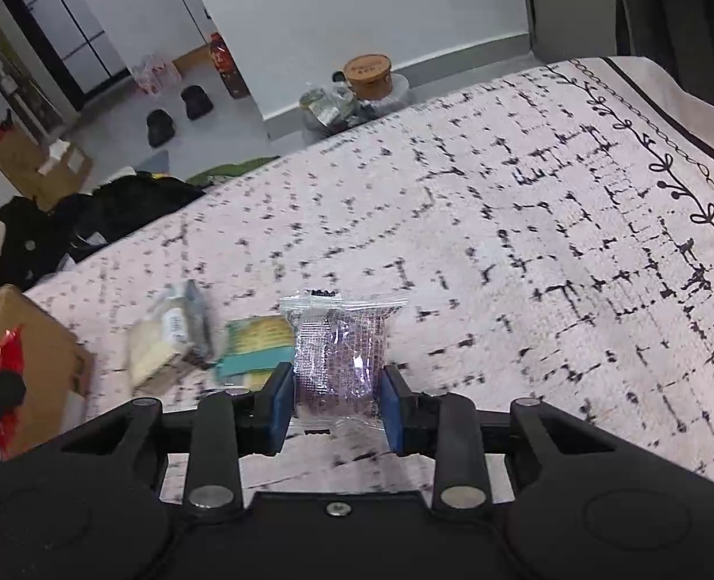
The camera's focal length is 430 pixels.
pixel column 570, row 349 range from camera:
17cm.
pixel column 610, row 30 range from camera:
76cm.
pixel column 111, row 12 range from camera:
167cm.
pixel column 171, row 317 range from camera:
25cm.
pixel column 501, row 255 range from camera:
21cm.
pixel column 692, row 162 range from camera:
20cm.
